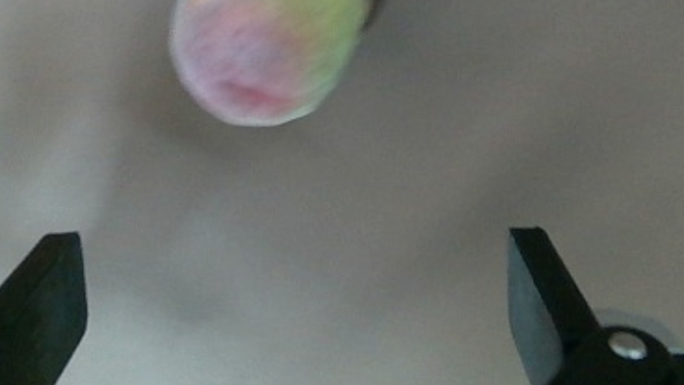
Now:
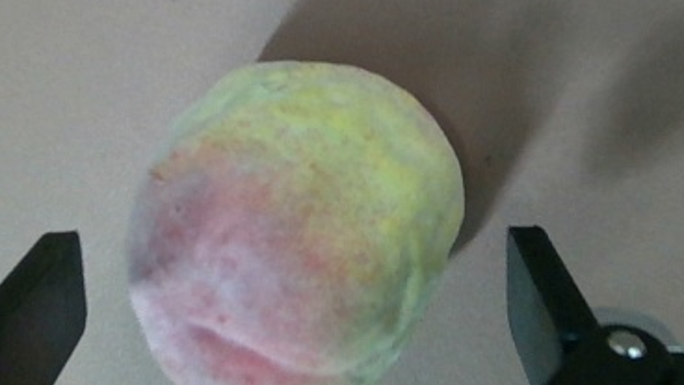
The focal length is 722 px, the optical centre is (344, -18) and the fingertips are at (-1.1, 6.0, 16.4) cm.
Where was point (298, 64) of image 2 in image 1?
out of view
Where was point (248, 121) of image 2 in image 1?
out of view
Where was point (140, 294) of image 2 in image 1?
[188, 66]
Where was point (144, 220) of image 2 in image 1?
[187, 27]
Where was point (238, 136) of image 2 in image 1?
out of view
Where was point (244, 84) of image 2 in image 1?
out of view
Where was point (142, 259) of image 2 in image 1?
[188, 48]
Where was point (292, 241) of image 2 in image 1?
[275, 31]
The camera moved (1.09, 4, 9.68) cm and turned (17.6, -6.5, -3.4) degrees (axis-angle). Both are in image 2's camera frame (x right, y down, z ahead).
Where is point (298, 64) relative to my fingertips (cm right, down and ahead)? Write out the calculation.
In image 1: out of view, so can't triangulate
Estimated depth ~ 17.5 cm
Right of the camera = (x - centre x) * depth / focal length = (298 - 344) * 17.5 / 722 = -1.1 cm
Down from the camera = (y - centre y) * depth / focal length = (64 - (-18)) * 17.5 / 722 = 2.0 cm
Offset = (right, down, depth) - fingertips = (-1.1, 2.0, 17.5) - (-1.1, 6.0, 16.4) = (0.0, -4.0, 1.1) cm
Between the fingers? no
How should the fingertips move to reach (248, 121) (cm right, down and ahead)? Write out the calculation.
In image 1: out of view, so can't triangulate
Estimated depth ~ 15.0 cm
Right of the camera = (x - centre x) * depth / focal length = (248 - 344) * 15.0 / 722 = -2.0 cm
Down from the camera = (y - centre y) * depth / focal length = (121 - (-18)) * 15.0 / 722 = 2.9 cm
Offset = (right, down, depth) - fingertips = (-2.0, 2.9, 15.0) - (-1.1, 6.0, 16.4) = (-0.9, -3.1, -1.4) cm
Between the fingers? no
